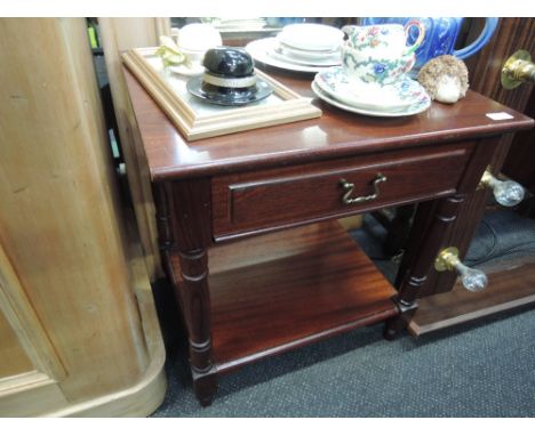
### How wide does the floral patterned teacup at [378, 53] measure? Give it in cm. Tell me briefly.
11.9 centimetres wide.

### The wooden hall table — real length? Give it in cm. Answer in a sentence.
It measures roughly 60.1 centimetres.

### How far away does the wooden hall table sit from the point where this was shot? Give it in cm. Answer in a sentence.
The wooden hall table sits about 71.1 centimetres away.

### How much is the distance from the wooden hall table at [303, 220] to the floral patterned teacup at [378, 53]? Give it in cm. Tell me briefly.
Straight line: 26.6 centimetres.

